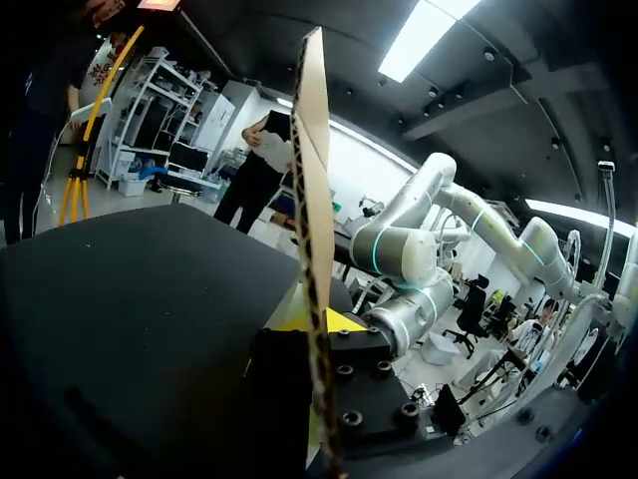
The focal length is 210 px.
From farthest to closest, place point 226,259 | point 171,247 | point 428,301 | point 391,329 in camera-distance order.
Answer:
point 226,259, point 171,247, point 428,301, point 391,329

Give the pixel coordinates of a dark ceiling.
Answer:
[249, 29]

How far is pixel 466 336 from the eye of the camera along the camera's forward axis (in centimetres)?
236.0

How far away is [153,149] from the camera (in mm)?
2209

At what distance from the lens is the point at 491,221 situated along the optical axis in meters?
0.439

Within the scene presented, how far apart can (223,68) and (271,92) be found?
1.329m

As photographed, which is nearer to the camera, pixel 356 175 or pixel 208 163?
pixel 208 163

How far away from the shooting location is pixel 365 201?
15.675 feet

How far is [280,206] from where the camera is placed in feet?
14.422

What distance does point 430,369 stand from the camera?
1607 mm

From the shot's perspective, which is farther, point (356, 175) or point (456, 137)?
point (356, 175)

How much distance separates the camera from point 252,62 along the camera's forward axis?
131.09 inches

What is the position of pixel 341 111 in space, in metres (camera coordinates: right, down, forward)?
(0.452, -2.690, 4.036)

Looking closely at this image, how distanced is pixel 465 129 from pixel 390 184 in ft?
7.647

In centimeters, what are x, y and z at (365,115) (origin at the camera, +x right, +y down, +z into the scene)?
(98.6, -263.2, 405.9)

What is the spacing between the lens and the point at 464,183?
175.03 inches

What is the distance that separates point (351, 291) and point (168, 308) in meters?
2.098

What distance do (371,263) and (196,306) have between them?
319 millimetres
